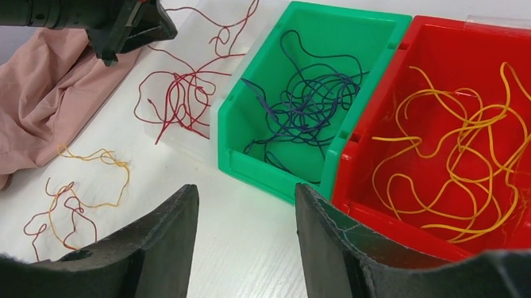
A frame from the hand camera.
Seen from the camera, the green tray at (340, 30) lies at a depth of thirty-three centimetres.
The lateral correction needed for the green tray is to the right.
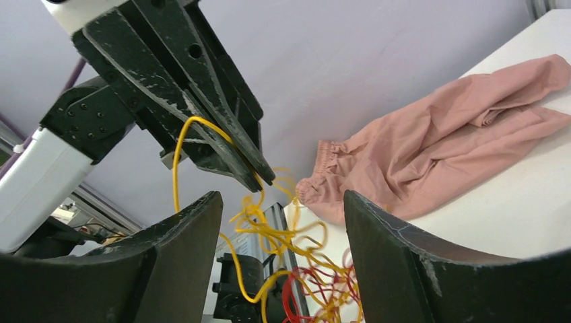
Seen from the camera, the pink garment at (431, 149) lies at a depth of fifty-one centimetres.
The lateral correction needed for the pink garment is to the right.
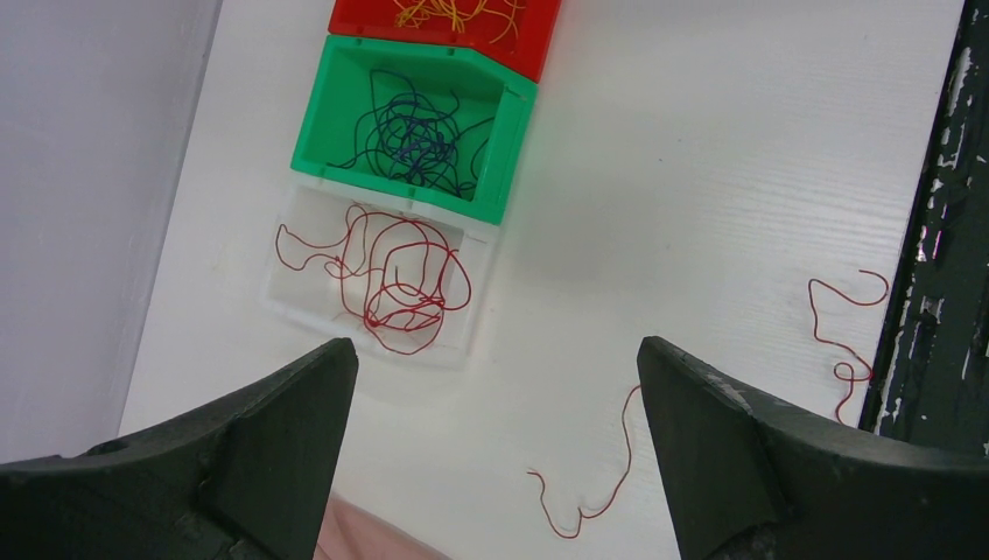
Seen from the camera, the pink garment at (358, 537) lies at a depth of forty-five centimetres.
The lateral correction needed for the pink garment is to the left.
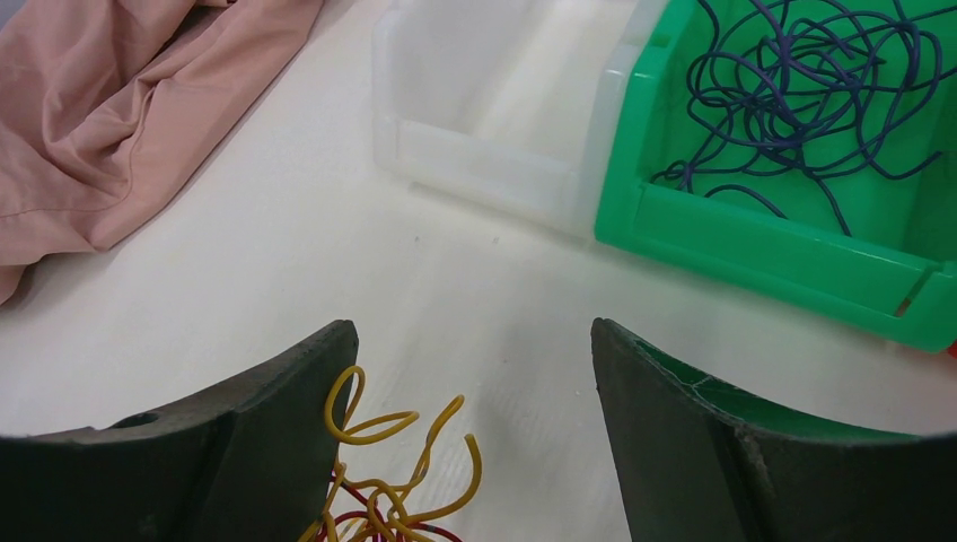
Seen from the camera, the green tray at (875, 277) lies at a depth of sixteen centimetres.
The lateral correction needed for the green tray is to the right.
